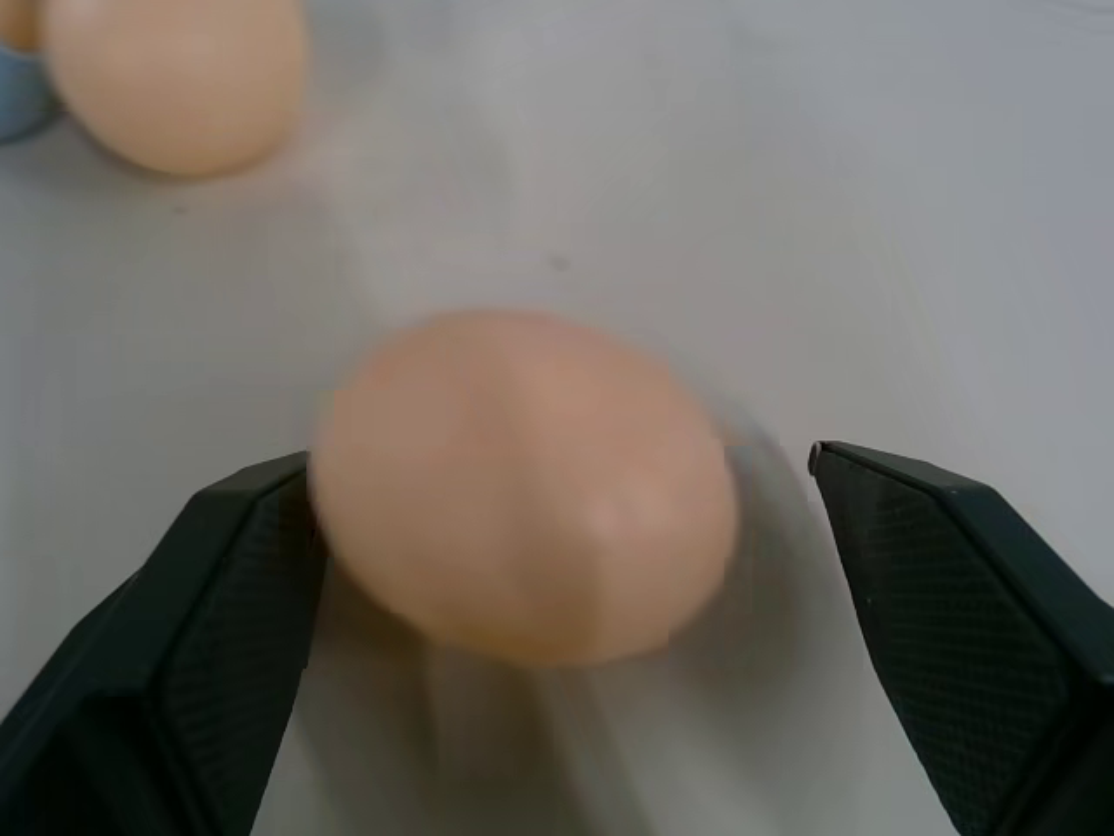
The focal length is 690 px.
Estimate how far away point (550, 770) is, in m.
0.089
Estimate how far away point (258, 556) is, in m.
0.070
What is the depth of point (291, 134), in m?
0.155
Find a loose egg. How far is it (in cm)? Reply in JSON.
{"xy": [524, 486], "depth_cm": 7.4}
